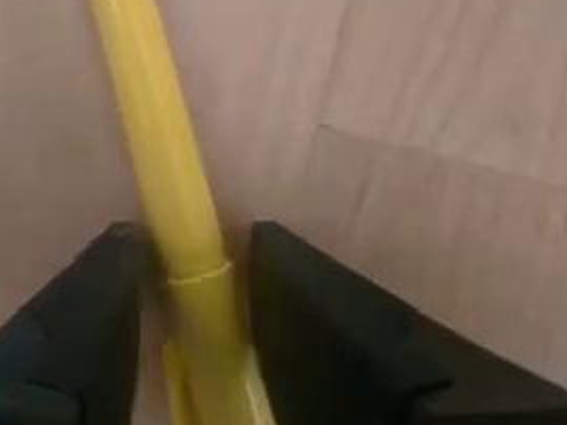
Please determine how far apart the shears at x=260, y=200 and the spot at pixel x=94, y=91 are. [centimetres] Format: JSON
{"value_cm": null}
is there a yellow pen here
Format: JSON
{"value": true}
